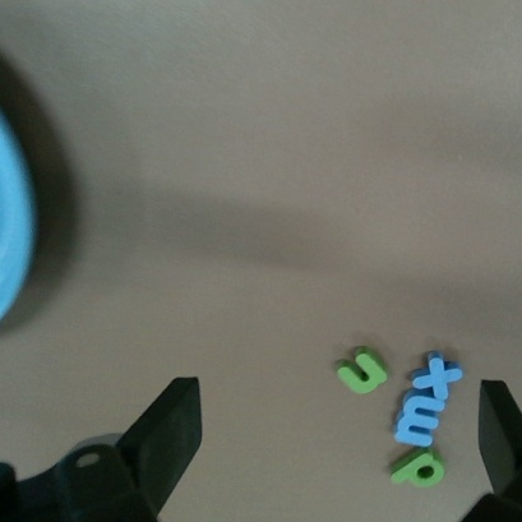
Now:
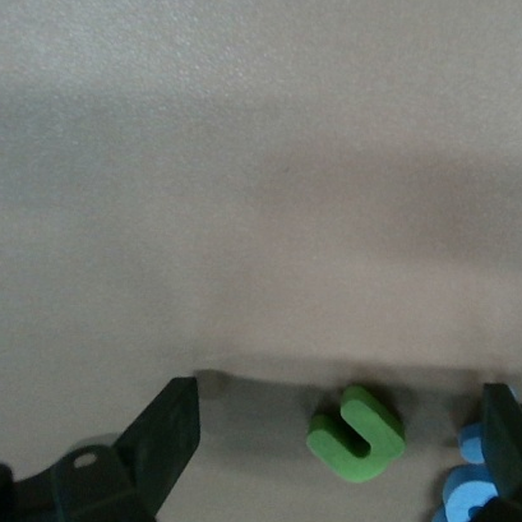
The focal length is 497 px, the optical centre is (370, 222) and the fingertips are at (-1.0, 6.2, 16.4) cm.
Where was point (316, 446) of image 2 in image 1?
[341, 375]
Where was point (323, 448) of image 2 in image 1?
[345, 376]
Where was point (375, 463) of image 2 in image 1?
[371, 384]
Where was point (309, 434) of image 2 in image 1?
[337, 369]
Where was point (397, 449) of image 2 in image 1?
[382, 378]
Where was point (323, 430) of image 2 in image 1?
[346, 367]
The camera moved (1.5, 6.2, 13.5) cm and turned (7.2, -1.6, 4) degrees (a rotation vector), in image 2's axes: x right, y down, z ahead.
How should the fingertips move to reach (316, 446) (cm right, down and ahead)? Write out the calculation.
Same point in image 1: (341, 375)
Lens distortion: small
Corrected for the turn = (341, 375) rotated by (-7.2, 1.6, -4) degrees = (367, 448)
Disparity in x = 367 - 316 = 51 px
Pixels from centre = 367 - 370 = -3 px
Depth = (focal length · move right - pixels from centre · move ahead) / disparity = (497 · 1.5 - (-3) · 13.5) / 51 = (745.5 - (-40.5)) / 51 = 786 / 51 = 15.4 cm
Right of the camera = (x - centre x) · depth / focal length = (316 - 370) · 15.4 / 497 = -1.7 cm
Down from the camera = (y - centre y) · depth / focal length = (446 - 222) · 15.4 / 497 = 6.9 cm
From the fingertips = (right, down, depth) - fingertips = (-1.7, 6.9, 15.4) - (-1.0, 6.2, 16.4) = (-0.7, 0.7, -1.0) cm
Would the fingertips close on that exact spot? yes
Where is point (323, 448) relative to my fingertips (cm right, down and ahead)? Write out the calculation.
Same point in image 1: (345, 376)
Lens distortion: small
Corrected for the turn = (345, 376) rotated by (-7.2, 1.6, -4) degrees = (372, 448)
Disparity in x = 372 - 323 = 49 px
Pixels from centre = 372 - 370 = 2 px
Depth = (focal length · move right - pixels from centre · move ahead) / disparity = (497 · 1.5 - 2 · 13.5) / 49 = (745.5 - 27) / 49 = 718.5 / 49 = 14.7 cm
Right of the camera = (x - centre x) · depth / focal length = (323 - 370) · 14.7 / 497 = -1.4 cm
Down from the camera = (y - centre y) · depth / focal length = (448 - 222) · 14.7 / 497 = 6.7 cm
From the fingertips = (right, down, depth) - fingertips = (-1.4, 6.7, 14.7) - (-1.0, 6.2, 16.4) = (-0.4, 0.5, -1.7) cm
Would the fingertips close on that exact spot? yes
